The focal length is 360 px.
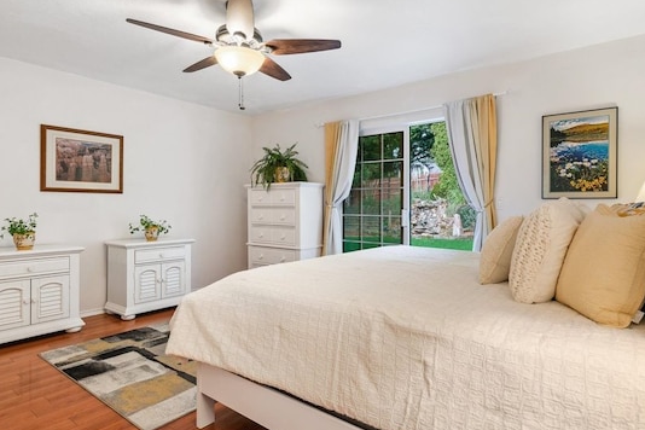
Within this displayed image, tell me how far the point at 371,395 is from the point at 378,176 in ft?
10.8

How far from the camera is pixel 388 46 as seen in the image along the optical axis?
2.99 meters

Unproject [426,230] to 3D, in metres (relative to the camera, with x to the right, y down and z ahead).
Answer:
(1.19, 0.17, 4.15)

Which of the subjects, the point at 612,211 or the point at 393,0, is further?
the point at 393,0

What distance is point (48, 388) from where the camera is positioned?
7.40 ft

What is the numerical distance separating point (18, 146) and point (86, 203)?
76cm

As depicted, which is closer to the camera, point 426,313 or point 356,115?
point 426,313

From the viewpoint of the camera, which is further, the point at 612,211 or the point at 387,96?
the point at 387,96

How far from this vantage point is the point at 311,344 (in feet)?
4.61

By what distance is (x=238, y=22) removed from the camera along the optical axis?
7.12 ft

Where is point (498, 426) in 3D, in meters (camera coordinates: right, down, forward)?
(0.48, 0.58, 1.00)

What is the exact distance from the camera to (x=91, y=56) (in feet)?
10.4

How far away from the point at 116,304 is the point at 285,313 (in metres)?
3.05

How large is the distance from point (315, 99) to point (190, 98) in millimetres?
1550

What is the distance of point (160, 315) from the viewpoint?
3826 mm

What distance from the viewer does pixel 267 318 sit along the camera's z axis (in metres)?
1.55

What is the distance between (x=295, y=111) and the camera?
4.89 m

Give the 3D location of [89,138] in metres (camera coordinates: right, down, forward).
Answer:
(-2.44, -0.80, 3.78)

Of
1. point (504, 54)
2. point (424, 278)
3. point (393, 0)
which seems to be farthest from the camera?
point (504, 54)

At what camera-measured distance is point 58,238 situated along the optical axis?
11.8ft

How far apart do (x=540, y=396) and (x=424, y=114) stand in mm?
3345

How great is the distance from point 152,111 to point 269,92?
1.42 metres

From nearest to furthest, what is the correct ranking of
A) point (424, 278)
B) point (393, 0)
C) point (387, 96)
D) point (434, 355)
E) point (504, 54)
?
point (434, 355) → point (424, 278) → point (393, 0) → point (504, 54) → point (387, 96)
